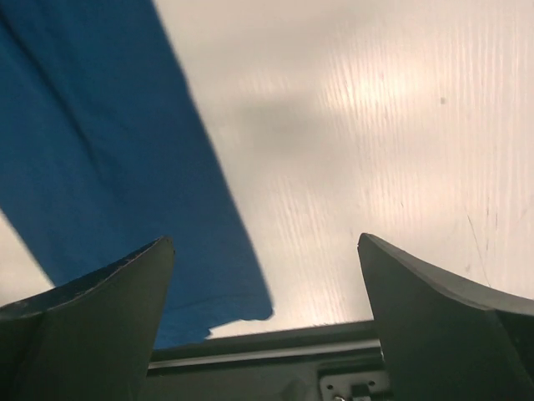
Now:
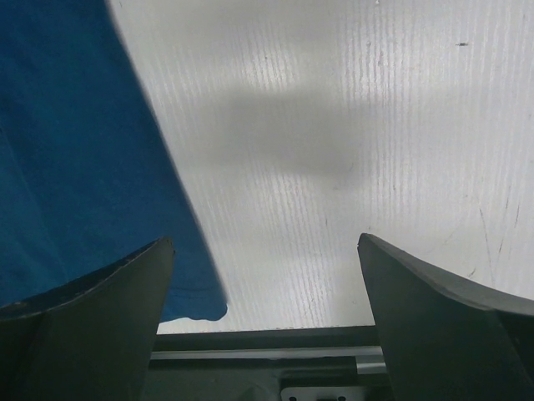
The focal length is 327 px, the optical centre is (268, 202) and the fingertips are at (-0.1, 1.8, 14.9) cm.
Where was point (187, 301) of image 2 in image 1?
[240, 305]
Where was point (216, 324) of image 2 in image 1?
[264, 325]
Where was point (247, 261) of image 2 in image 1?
[289, 267]
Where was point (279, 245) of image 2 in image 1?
[312, 252]
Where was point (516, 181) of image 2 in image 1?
[493, 195]
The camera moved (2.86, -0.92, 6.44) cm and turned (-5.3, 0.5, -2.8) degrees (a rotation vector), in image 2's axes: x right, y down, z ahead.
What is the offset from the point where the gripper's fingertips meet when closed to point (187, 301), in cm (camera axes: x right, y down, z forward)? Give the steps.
Same point in image 1: (240, 305)
Lens distortion: small
Corrected for the turn = (240, 305) rotated by (5.3, -0.5, 2.8) degrees = (234, 271)
Shift in x = 234 − 187 = 47 px
Pixels from centre = 234 − 268 = -34 px
Depth = (focal length × move right − pixels from centre × move ahead) / shift = (327 × 2.86 − (-34) × 6.44) / 47 = (935.22 − (-218.96)) / 47 = 1154.18 / 47 = 24.6 cm
Right of the camera = (x − centre x) × depth / focal length = (187 − 268) × 24.6 / 327 = -6.1 cm
Down from the camera = (y − centre y) × depth / focal length = (301 − 202) × 24.6 / 327 = 7.4 cm
Offset = (right, down, depth) − fingertips = (-6.1, 7.4, 24.6) − (-0.1, 1.8, 14.9) = (-6.0, 5.6, 9.7) cm
Between the fingers? no
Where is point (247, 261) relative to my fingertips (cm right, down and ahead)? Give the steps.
Same point in image 1: (289, 267)
Lens distortion: small
Corrected for the turn = (289, 267) rotated by (5.3, -0.5, 2.8) degrees = (283, 237)
Shift in x = 283 − 247 = 36 px
Pixels from centre = 283 − 268 = 15 px
Depth = (focal length × move right − pixels from centre × move ahead) / shift = (327 × 2.86 − 15 × 6.44) / 36 = (935.22 − 96.6) / 36 = 838.62 / 36 = 23.3 cm
Right of the camera = (x − centre x) × depth / focal length = (247 − 268) × 23.3 / 327 = -1.5 cm
Down from the camera = (y − centre y) × depth / focal length = (261 − 202) × 23.3 / 327 = 4.2 cm
Offset = (right, down, depth) − fingertips = (-1.5, 4.2, 23.3) − (-0.1, 1.8, 14.9) = (-1.4, 2.4, 8.4) cm
Between the fingers? no
